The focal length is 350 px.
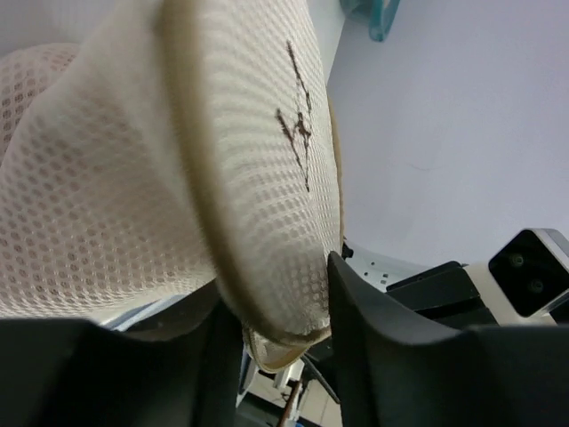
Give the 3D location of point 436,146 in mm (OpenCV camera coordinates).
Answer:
(315, -148, 745)

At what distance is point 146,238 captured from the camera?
13.4cm

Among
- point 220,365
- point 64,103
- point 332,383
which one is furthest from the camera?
point 332,383

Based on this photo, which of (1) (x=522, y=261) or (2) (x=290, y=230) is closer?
(2) (x=290, y=230)

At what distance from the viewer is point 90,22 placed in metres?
0.19

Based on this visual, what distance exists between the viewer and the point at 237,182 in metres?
0.10

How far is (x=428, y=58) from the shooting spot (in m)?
0.72

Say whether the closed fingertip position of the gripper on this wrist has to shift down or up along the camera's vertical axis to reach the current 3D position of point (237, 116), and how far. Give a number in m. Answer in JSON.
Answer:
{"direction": "up", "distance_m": 0.047}

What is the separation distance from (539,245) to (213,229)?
0.20 metres

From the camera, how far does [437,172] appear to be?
75.2 cm

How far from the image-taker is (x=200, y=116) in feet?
0.29

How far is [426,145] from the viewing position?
75.1 cm

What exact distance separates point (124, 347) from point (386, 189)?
79.4cm

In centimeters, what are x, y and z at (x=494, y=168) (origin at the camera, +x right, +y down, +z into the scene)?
(42.5, -9.6, 71.5)

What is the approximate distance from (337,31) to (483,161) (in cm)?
39.7

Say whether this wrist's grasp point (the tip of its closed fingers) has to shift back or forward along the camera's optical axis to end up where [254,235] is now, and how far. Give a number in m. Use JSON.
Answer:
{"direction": "back", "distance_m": 0.048}

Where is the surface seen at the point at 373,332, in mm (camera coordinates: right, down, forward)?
(17, 23, 69)

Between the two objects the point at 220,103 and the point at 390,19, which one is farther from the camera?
the point at 390,19

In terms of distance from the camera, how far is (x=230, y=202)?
0.09 m

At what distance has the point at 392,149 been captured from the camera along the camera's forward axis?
2.539 ft

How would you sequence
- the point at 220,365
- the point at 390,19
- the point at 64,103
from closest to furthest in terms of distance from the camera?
the point at 220,365
the point at 64,103
the point at 390,19

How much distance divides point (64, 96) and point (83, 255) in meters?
0.06

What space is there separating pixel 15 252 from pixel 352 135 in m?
0.74

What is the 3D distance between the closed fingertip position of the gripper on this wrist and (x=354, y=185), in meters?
0.69

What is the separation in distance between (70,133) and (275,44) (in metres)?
0.08

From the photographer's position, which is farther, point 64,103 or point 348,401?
point 64,103

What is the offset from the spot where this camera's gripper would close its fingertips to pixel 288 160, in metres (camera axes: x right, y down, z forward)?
(0.001, -0.038, -0.026)
